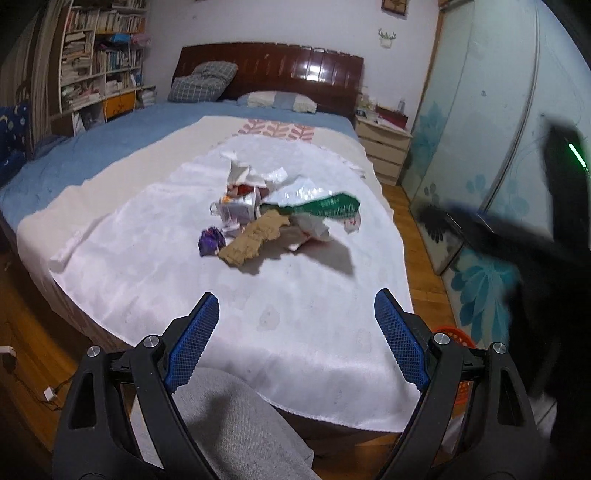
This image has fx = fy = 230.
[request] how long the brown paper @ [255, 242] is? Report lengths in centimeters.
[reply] 9.9 cm or so.
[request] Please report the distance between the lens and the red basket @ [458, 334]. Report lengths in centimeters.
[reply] Around 56.6 cm.
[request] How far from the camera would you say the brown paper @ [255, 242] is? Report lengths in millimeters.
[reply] Roughly 289 mm.
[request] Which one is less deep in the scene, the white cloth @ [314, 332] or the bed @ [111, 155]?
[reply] That would be the white cloth.
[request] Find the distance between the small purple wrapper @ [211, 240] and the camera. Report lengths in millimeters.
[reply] 307 mm or so.
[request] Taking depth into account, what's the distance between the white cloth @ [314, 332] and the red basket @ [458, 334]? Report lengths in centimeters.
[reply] Roughly 65.4 cm.
